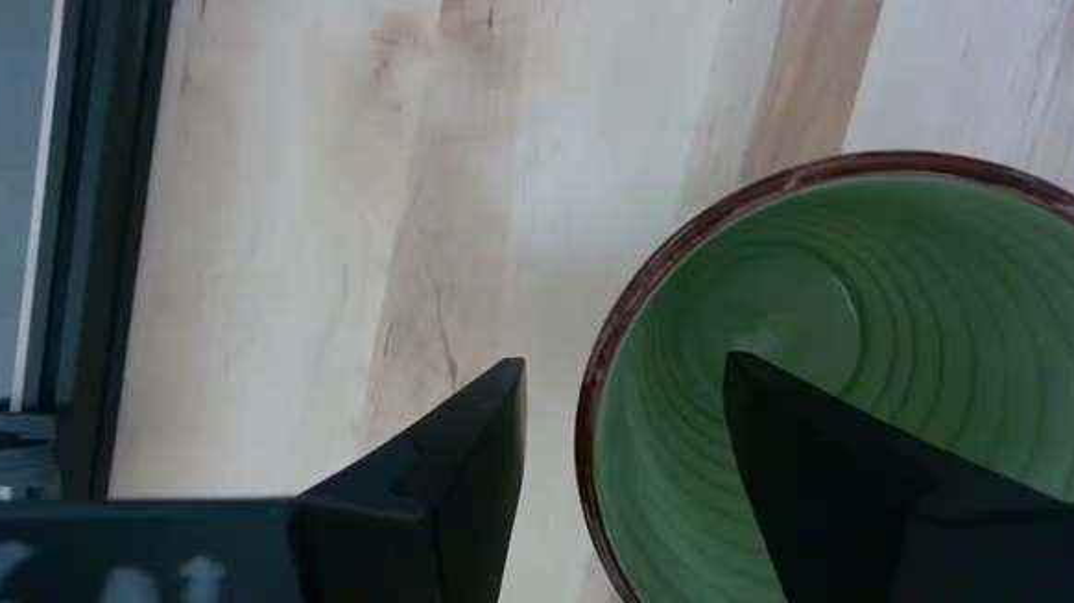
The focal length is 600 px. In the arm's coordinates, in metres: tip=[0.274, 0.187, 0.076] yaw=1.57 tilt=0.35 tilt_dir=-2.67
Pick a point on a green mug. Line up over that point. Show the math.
Green mug: at (906, 271)
Spot straight below the gripper: (622, 381)
Gap right in the image ~ 0.065 m
Gap up in the image ~ 0.019 m
Image right, in the arm's axes = (cos(yaw), sin(yaw)) = (cos(1.57), sin(1.57)) = (0.001, 1.000)
Image up, in the arm's axes = (-sin(yaw), cos(yaw)) = (-1.000, 0.001)
Move = gap right * image right + gap up * image up = 0.065 * (0.001, 1.000) + 0.019 * (-1.000, 0.001) = (-0.019, 0.065) m
New position = tip + move = (0.274, 0.187) + (-0.019, 0.065) = (0.255, 0.252) m
Distance to move = sqrt((-0.019)**2 + 0.065**2) = 0.068 m
Lined up already (within 0.02 m)? 0.068 >= 0.02, so no
